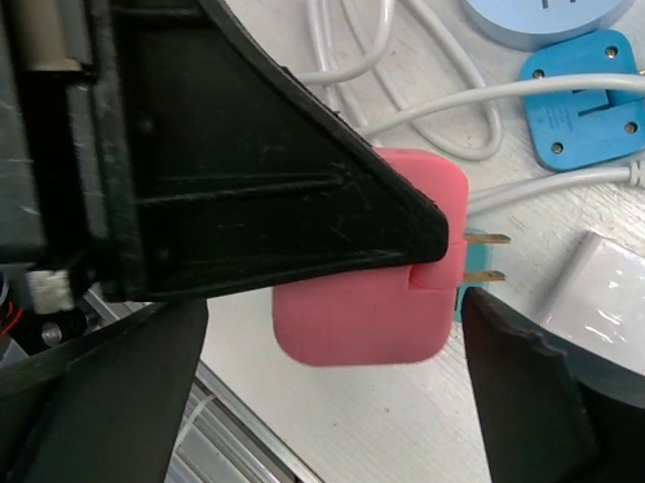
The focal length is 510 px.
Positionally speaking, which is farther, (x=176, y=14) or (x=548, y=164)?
(x=548, y=164)

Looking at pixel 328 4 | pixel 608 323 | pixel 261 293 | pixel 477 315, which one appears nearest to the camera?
pixel 477 315

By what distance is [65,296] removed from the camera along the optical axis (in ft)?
0.328

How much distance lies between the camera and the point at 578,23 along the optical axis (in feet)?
0.779

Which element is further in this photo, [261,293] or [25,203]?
[261,293]

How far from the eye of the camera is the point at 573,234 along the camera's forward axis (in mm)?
270

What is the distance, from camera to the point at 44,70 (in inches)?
3.88

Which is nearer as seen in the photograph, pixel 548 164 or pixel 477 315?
pixel 477 315

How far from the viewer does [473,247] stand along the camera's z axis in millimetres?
261

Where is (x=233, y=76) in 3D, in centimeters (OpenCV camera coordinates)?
(-2.0, -3.7, 11.4)

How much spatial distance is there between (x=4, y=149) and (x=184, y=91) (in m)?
0.036

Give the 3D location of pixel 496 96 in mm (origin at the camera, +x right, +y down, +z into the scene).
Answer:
(86, -72, 244)

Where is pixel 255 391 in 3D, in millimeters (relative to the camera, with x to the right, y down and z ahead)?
(-46, 104, 353)

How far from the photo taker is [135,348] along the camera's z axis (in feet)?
0.347

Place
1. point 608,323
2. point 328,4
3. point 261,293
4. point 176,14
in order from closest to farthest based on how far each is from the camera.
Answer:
point 176,14, point 608,323, point 328,4, point 261,293

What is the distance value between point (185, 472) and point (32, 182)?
0.342m

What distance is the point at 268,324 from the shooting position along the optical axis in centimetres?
34.6

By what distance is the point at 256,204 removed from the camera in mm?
124

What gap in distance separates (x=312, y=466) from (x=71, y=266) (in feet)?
0.927

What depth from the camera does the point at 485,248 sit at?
26.2 cm

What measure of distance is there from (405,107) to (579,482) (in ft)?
0.825

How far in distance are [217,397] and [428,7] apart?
0.968 ft

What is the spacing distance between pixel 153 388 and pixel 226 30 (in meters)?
0.080
